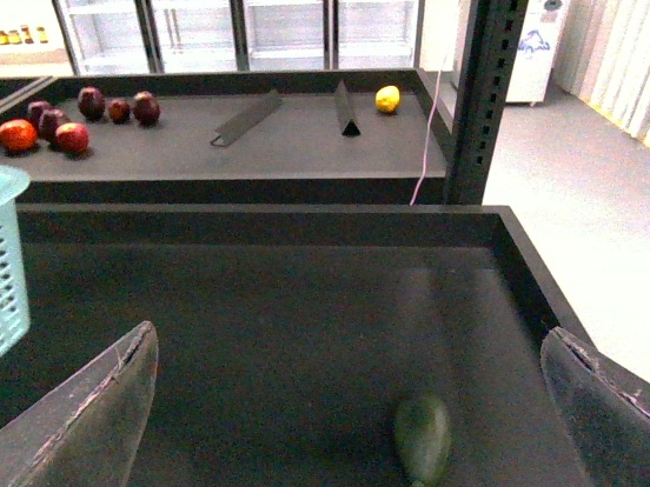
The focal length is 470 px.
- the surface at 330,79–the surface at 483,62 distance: 843 millimeters
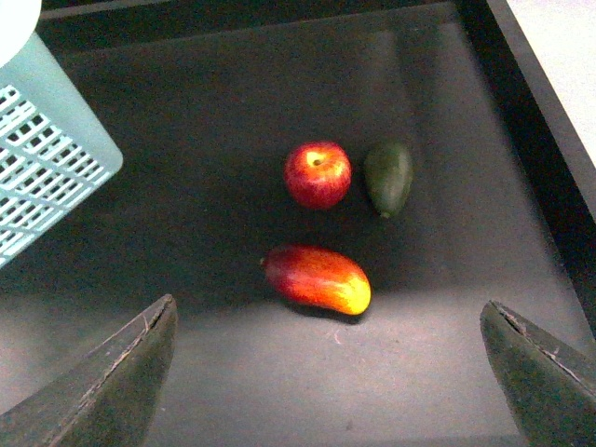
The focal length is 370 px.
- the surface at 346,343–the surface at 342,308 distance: 42 millimeters
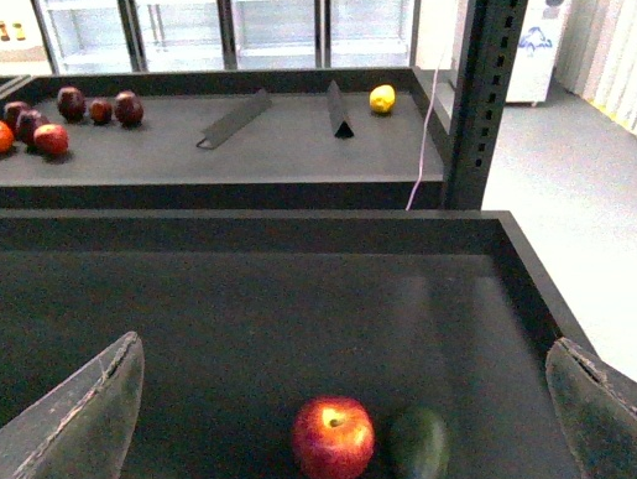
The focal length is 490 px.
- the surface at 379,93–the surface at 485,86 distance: 654 millimeters
